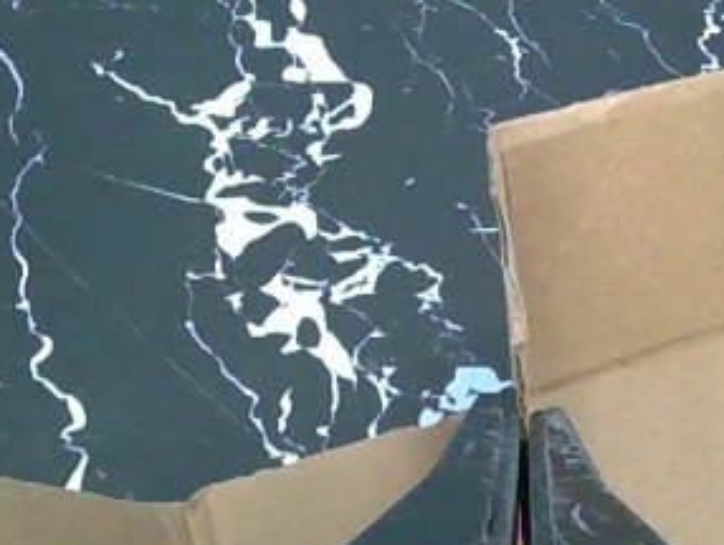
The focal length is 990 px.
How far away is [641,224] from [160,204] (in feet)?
0.49

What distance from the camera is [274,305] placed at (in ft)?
0.87

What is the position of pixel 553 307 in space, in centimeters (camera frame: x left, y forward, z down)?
(-3.8, 19.6, 0.7)

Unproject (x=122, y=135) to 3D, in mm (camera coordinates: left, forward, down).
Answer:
(69, 311, -40)

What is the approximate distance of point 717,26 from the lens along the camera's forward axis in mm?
318

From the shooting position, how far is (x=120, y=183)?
29.9 cm

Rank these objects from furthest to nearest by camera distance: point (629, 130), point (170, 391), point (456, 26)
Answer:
point (456, 26)
point (170, 391)
point (629, 130)

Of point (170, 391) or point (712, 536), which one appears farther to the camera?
point (170, 391)

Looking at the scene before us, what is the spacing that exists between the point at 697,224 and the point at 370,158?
0.12 meters

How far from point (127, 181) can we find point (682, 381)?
0.559ft

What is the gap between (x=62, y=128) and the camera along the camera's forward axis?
31.5cm

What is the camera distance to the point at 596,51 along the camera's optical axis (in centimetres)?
31.5

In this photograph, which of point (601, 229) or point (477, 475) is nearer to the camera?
point (477, 475)

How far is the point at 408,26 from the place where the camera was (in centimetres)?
33.1

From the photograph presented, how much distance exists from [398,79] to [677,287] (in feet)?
0.46

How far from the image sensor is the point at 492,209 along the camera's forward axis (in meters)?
0.28

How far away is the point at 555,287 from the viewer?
0.19 m

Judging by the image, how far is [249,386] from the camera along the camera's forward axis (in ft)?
0.82

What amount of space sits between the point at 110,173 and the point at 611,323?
16.3 centimetres

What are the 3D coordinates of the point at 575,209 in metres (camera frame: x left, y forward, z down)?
(-0.040, 0.183, -0.012)

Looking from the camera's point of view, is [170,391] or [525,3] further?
[525,3]

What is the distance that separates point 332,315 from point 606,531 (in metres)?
0.17

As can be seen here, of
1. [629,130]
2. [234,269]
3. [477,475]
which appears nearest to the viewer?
[477,475]
